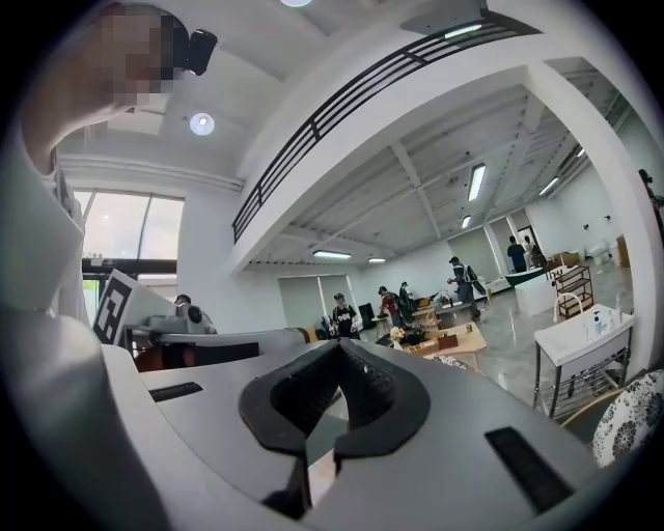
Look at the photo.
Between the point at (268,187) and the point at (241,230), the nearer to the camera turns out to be the point at (268,187).
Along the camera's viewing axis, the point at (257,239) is 2.15 m out.
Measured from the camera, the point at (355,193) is 2.13 m away.
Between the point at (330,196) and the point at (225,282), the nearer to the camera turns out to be the point at (330,196).
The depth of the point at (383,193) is 2.26 m.
